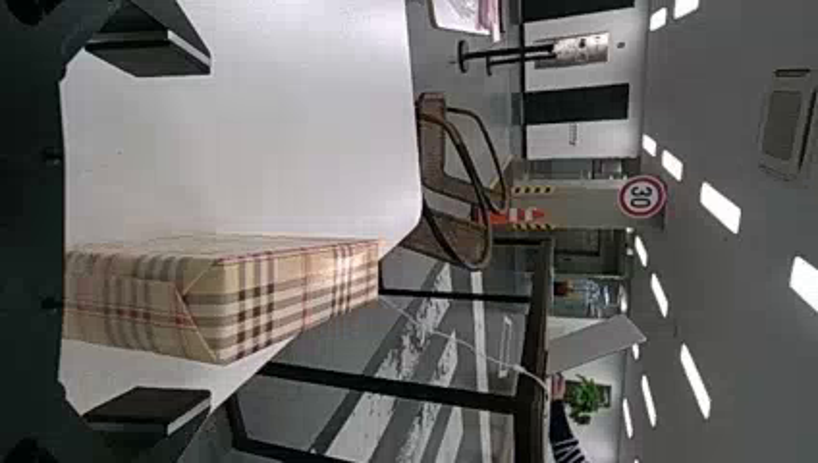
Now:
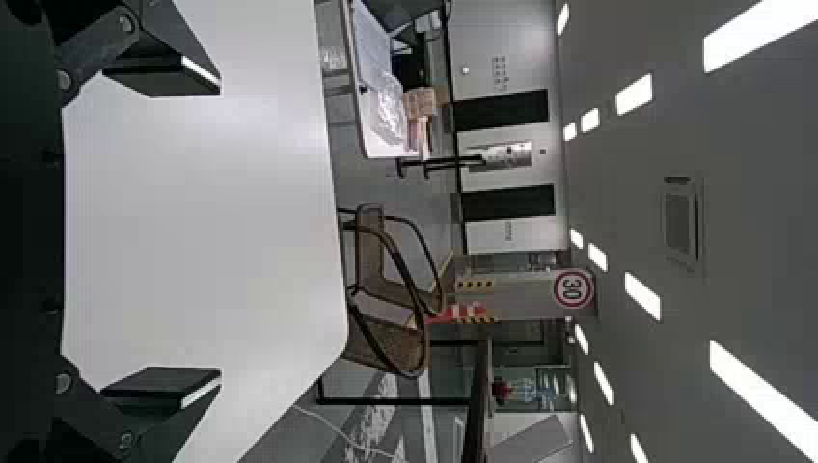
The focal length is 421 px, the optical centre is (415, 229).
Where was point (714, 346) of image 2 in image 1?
[800, 263]
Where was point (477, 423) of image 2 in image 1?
[539, 317]
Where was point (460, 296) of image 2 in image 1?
[517, 200]
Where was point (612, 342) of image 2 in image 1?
[676, 254]
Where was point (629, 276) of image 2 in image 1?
[707, 186]
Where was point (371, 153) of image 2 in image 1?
[441, 22]
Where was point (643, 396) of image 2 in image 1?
[702, 309]
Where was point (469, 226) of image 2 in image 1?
[530, 129]
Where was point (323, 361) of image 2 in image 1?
[397, 232]
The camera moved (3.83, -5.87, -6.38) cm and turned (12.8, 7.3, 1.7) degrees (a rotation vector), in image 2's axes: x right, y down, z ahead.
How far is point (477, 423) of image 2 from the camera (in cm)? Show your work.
Same point in image 1: (539, 317)
Lens distortion: small
Corrected for the turn = (539, 317) rotated by (-12.8, -7.3, -1.7) degrees = (493, 414)
Parallax in x = 493 − 477 = 16 px
Pixels from centre = 493 − 415 = 78 px
Depth = (focal length × move right − pixels from centre × move ahead) / parallax = (421 × 3.83 − 78 × (-6.38)) / 16 = (1612.43 − (-497.64)) / 16 = 2110.07 / 16 = 131.9 cm
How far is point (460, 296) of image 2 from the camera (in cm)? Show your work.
Same point in image 1: (517, 200)
Lens distortion: small
Corrected for the turn = (517, 200) rotated by (-12.8, -7.3, -1.7) degrees = (463, 292)
Parallax in y = 292 − 296 = -4 px, too small to triangulate
Depth by eye ≈ 819.6 cm
